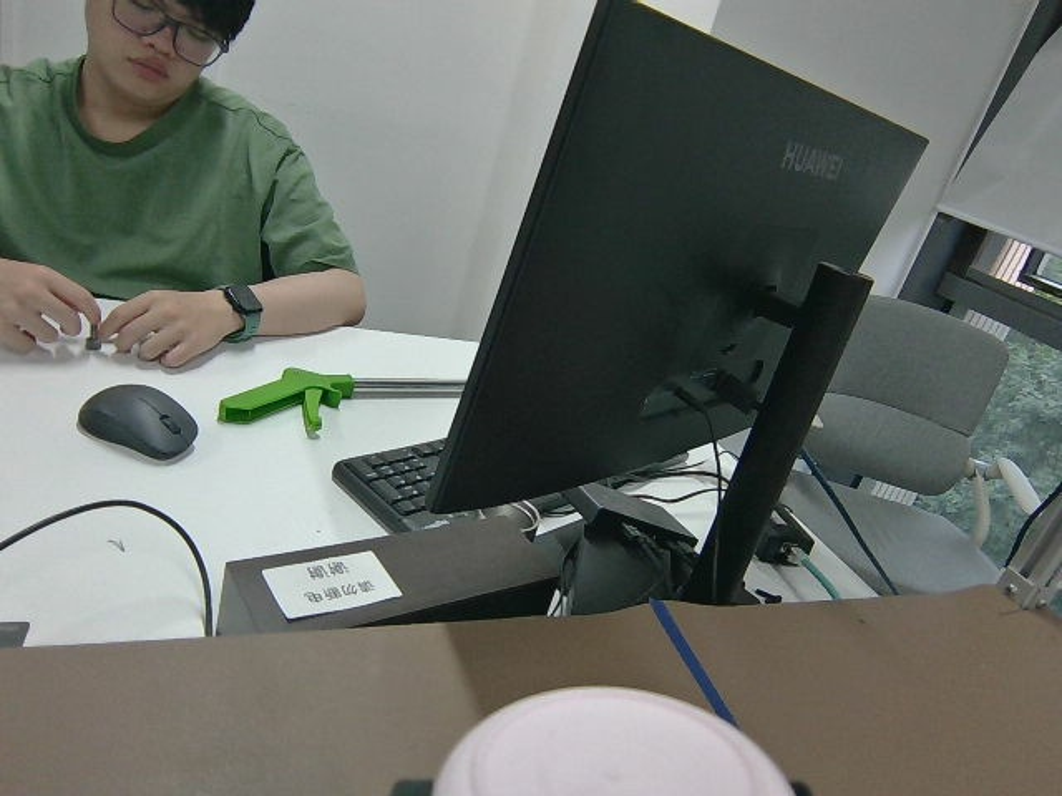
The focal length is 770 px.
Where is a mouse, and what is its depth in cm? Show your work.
Pixel: (138, 418)
Opposite edges: (89, 399), (195, 438)
Apparent size = √((195 − 89)² + (438 − 399)²) = 113 px
Actual size ≈ 9.8 cm
Distance from the camera = focal length × actual size / apparent size = 770 × 9.8 / 113 = 66.8 cm
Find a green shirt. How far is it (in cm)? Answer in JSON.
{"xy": [204, 203], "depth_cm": 103.5}
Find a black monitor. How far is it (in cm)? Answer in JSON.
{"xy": [706, 174], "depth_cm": 47.9}
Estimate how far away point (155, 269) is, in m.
1.038
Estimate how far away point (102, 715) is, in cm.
33.9
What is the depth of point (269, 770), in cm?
33.7
